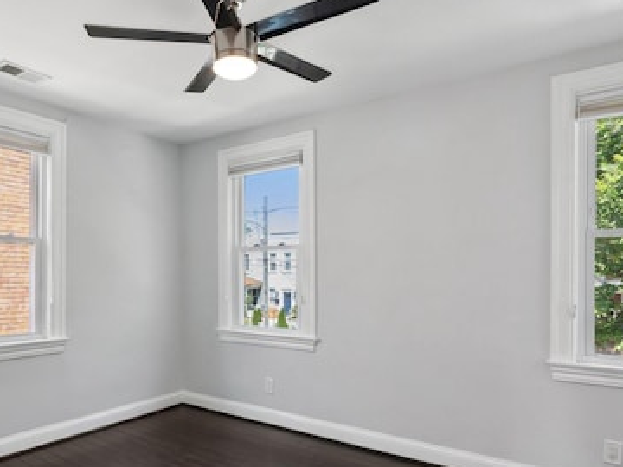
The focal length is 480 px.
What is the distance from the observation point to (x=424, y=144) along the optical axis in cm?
358

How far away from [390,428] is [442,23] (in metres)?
2.66

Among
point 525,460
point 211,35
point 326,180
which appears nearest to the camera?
point 211,35

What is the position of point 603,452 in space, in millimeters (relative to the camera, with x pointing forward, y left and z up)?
(2859, -1656, -1275)

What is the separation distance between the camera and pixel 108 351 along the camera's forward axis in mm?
3913

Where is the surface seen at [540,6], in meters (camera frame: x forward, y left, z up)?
(2.66, -1.12, 1.12)

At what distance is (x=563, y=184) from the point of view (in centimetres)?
311

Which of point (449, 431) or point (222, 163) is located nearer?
point (449, 431)

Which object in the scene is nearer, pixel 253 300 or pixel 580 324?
pixel 580 324

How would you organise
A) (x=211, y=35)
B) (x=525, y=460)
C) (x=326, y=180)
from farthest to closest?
1. (x=326, y=180)
2. (x=525, y=460)
3. (x=211, y=35)

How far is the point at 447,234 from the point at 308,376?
1.58 meters

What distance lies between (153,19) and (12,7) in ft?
2.26

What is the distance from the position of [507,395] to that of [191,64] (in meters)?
2.92

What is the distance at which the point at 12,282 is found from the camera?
335 centimetres

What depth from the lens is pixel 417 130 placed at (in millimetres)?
3617

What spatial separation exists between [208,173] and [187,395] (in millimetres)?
2224

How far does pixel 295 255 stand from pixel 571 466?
2418mm

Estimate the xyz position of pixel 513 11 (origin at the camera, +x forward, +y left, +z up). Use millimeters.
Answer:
(2700, -1001, 1116)

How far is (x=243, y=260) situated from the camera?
178 inches

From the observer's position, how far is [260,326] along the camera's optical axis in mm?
4320

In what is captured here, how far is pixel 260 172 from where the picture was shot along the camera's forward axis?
4416mm

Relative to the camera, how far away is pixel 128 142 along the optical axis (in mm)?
4300
